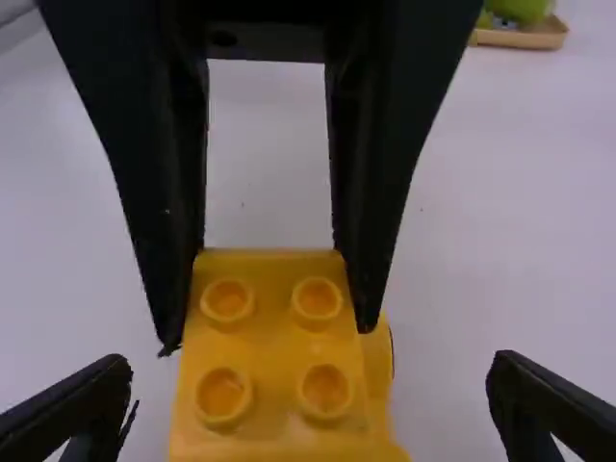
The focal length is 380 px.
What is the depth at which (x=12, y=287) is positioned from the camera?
162mm

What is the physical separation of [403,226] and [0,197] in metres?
0.213

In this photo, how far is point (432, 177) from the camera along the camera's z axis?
0.740 ft

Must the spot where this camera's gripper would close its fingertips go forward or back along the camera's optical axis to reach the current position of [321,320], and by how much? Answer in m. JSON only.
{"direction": "back", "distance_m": 0.026}

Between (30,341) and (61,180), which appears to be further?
(61,180)

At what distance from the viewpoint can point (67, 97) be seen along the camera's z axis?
0.880 feet

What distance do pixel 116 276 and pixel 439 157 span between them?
0.642 feet

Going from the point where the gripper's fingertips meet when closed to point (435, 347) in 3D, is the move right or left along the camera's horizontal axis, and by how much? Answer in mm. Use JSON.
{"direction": "right", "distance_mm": 50}

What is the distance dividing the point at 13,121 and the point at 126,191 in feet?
0.840

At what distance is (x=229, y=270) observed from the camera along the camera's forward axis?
3.03 inches

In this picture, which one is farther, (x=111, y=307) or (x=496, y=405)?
(x=111, y=307)

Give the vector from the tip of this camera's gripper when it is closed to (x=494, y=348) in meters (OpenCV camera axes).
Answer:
(0.074, 0.011, 0.057)

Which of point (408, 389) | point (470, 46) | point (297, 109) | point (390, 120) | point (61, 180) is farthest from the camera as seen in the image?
point (470, 46)

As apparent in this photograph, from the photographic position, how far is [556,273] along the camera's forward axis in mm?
180

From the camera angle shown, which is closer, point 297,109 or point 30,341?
point 30,341

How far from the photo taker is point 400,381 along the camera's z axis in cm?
14.2

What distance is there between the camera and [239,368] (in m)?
0.063

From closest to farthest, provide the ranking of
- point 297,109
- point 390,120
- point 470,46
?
1. point 390,120
2. point 297,109
3. point 470,46

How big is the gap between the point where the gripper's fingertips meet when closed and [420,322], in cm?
7.9

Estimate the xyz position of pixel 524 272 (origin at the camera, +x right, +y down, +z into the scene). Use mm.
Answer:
(103, 18, 179)

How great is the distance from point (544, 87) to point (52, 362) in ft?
1.259

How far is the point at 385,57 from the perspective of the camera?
5.9 cm

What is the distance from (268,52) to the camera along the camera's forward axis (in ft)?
0.359

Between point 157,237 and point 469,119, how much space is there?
0.875ft

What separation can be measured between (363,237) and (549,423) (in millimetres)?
51

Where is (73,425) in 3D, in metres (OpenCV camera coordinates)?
(-0.046, 0.037, 0.073)

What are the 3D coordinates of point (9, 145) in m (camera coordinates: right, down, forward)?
(-0.183, -0.055, 0.227)
